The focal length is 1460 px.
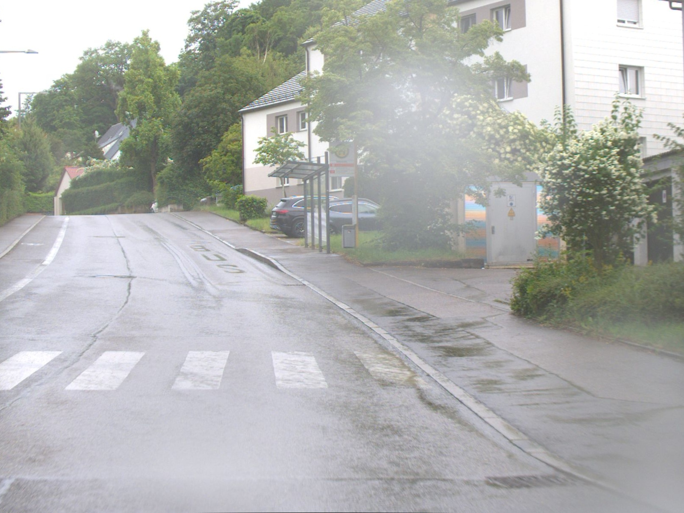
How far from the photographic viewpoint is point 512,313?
21810 millimetres

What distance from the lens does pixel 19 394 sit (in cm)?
1334

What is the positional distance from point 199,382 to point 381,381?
1767 mm

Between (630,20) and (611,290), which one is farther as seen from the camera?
(630,20)

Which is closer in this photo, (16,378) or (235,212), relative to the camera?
(16,378)

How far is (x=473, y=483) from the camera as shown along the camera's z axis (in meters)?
8.93

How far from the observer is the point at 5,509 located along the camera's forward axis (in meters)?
7.90

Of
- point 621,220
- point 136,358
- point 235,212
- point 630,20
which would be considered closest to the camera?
point 136,358

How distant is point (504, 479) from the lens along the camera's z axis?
355 inches

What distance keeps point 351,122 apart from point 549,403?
94.3ft

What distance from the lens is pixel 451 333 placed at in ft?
64.5

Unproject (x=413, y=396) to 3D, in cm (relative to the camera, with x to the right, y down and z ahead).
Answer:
(64, 125, 1317)

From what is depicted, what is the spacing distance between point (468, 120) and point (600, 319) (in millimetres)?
29536

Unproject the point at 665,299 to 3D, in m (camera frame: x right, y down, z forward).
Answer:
(3.78, 0.50, 17.19)

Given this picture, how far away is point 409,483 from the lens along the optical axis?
29.1 feet

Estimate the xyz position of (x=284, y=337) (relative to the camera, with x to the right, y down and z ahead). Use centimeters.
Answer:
(-76, 106, 1932)

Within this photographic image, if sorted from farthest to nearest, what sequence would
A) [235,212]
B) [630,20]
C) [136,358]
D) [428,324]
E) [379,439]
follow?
1. [235,212]
2. [630,20]
3. [428,324]
4. [136,358]
5. [379,439]

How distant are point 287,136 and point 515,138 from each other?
33.6 meters

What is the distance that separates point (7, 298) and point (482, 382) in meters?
14.5

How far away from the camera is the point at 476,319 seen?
21.5m

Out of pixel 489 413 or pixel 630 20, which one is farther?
pixel 630 20

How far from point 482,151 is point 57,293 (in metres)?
15.5

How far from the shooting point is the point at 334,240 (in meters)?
45.2
